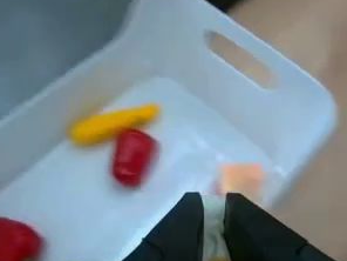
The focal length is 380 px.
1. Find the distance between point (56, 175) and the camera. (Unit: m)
0.252 metres
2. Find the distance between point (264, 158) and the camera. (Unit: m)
0.273 metres
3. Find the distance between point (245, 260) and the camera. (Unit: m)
0.079 metres
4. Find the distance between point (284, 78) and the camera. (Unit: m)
0.224 metres
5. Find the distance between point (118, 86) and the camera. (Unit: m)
0.277 metres
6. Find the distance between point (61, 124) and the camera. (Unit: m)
0.251 metres
